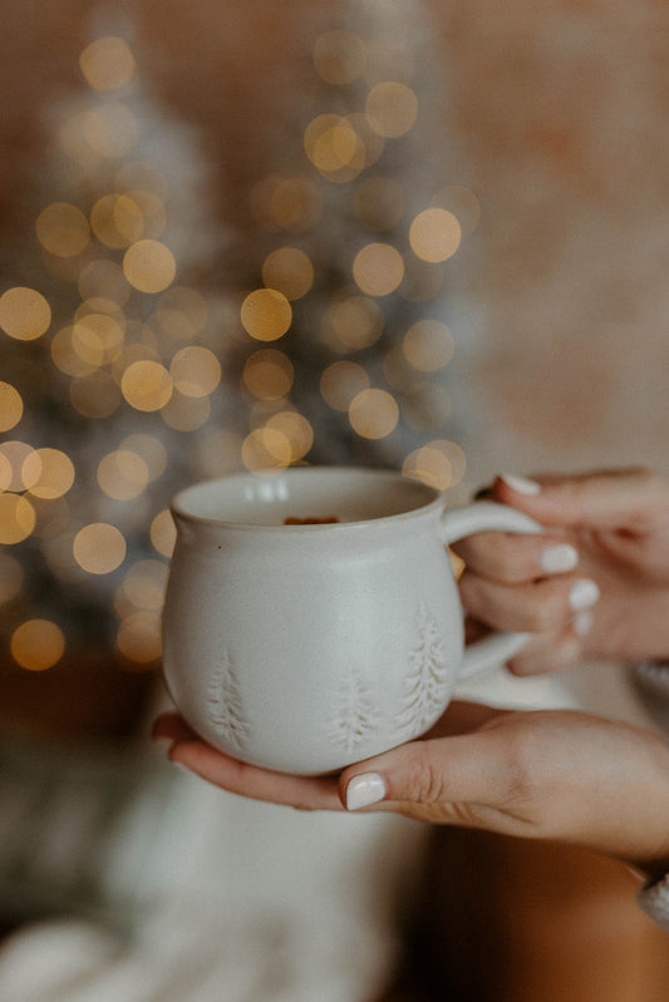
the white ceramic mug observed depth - 30.5 cm
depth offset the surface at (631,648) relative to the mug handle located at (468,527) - 15.7 cm
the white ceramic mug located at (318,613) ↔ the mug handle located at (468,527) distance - 7.1 cm
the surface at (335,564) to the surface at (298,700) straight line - 4.1 cm
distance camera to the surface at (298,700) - 30.7 cm
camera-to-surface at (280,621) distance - 30.5 cm
